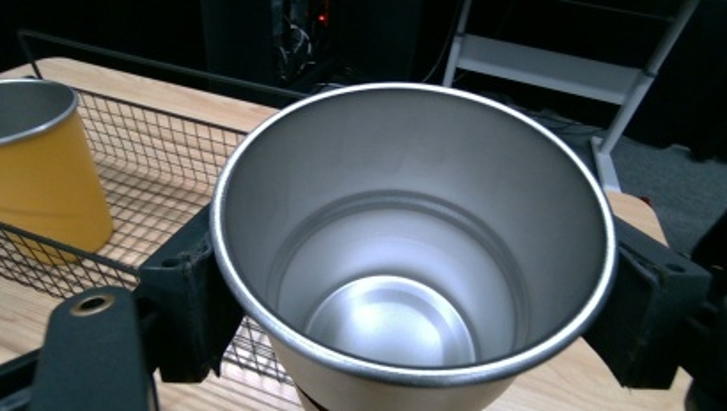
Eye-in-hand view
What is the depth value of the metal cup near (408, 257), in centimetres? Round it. 12 cm
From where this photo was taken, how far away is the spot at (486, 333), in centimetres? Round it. 11 cm
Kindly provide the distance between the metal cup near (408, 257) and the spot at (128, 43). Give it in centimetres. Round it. 138 cm
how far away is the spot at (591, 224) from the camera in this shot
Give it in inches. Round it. 3 in
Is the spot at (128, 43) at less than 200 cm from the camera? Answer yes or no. yes
